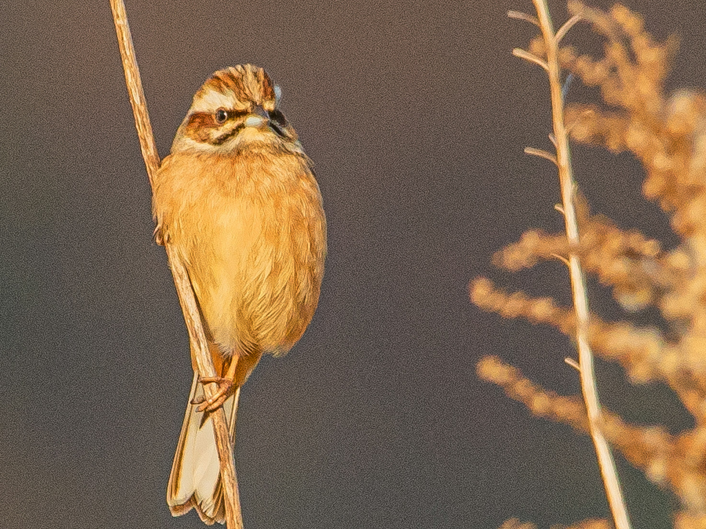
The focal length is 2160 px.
The z-distance from the camera to the dry grass frond at (x=599, y=332) is 661 mm.
The direct distance between the dry grass frond at (x=599, y=332) and point (x=687, y=121) works out to 70 mm.
The estimated depth of point (x=687, y=121) from the camera is 659 mm.
